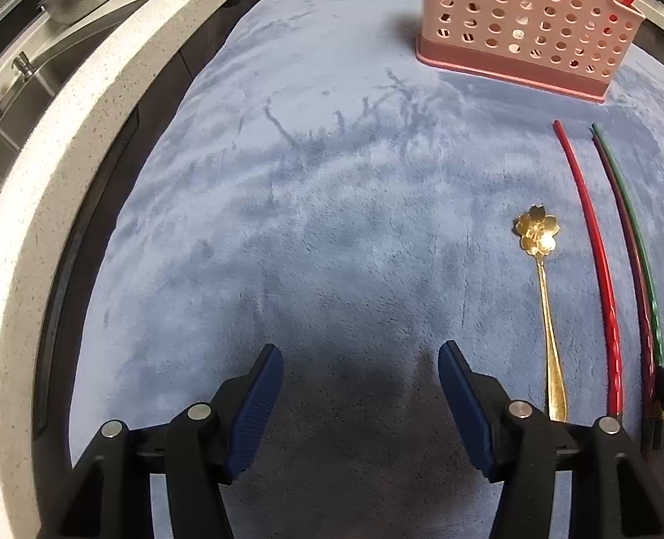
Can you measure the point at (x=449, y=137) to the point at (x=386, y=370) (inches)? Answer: Somewhere around 5.6 in.
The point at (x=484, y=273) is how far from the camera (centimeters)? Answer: 14.9 cm, roughly.
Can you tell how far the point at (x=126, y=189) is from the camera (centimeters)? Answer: Around 23.5 cm.
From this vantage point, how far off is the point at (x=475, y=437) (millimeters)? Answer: Roughly 72 mm.
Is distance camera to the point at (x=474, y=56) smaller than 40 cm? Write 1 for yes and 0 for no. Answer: 1
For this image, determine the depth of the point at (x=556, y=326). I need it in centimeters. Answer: Around 13.5 cm.
